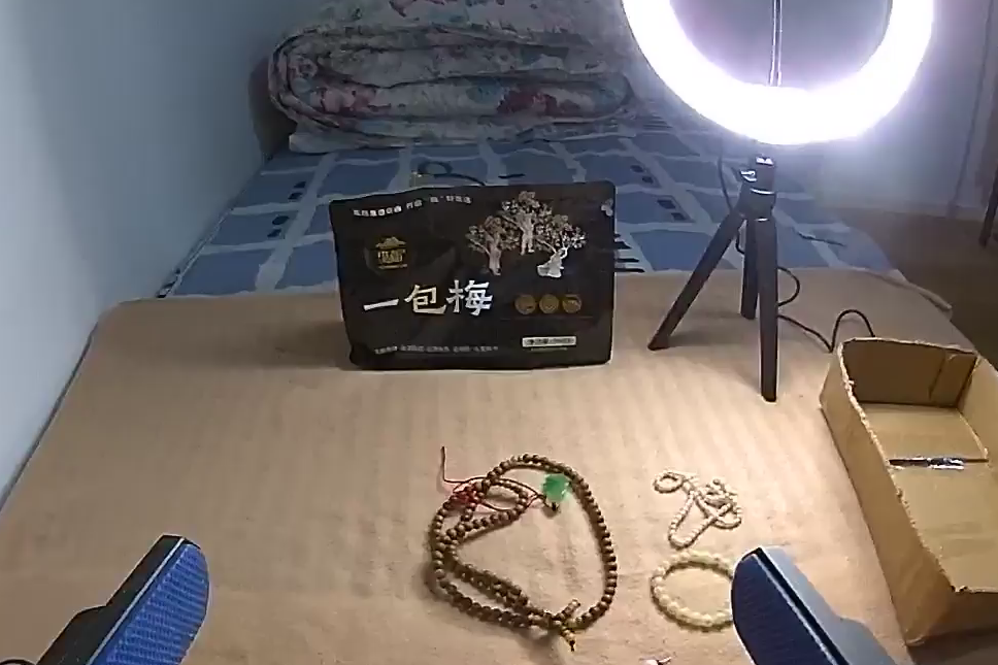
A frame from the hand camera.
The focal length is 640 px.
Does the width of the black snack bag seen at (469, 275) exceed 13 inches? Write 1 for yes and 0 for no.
0
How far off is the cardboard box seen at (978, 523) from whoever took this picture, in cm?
35.8
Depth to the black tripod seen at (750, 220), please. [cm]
49.1
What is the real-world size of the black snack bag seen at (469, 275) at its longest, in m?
0.236
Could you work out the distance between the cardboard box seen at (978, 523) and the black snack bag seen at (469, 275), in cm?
47.4
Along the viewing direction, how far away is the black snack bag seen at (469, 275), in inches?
21.2
